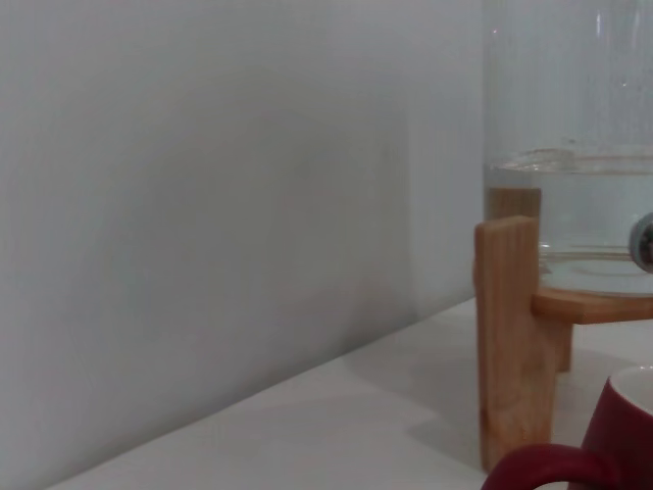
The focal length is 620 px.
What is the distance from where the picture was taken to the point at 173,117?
0.38m

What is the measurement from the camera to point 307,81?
43.9 centimetres

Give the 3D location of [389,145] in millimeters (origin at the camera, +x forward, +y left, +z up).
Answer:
(507, -57, 84)

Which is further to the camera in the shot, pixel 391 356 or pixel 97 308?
pixel 391 356

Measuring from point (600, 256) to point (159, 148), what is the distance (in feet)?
0.83

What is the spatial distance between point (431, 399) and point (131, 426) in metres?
0.20

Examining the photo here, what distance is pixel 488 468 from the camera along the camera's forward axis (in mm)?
341

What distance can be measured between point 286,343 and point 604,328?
0.28 meters

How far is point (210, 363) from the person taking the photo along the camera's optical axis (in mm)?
434

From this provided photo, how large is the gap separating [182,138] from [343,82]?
5.49 inches

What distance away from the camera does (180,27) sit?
370 mm

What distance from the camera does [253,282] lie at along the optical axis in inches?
17.46

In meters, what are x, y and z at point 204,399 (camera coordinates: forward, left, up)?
(0.436, 0.080, -0.106)

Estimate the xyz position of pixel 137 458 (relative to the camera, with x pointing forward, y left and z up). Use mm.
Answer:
(382, 111, -129)

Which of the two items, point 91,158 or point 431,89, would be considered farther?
point 431,89

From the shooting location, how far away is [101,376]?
0.38m

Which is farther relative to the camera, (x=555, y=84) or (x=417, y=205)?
(x=417, y=205)

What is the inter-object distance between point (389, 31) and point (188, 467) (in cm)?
34.3

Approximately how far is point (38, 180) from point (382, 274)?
0.29 m

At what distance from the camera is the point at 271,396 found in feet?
1.47

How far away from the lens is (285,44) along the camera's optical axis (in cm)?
42.2
